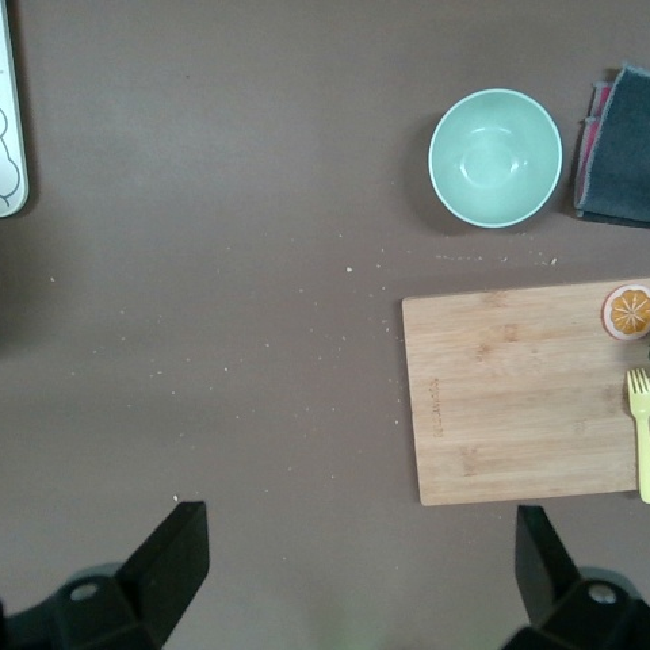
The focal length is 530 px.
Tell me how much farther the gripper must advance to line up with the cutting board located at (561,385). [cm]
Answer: 38.3
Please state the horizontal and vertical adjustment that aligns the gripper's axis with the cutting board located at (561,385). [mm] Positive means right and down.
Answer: (183, 46)
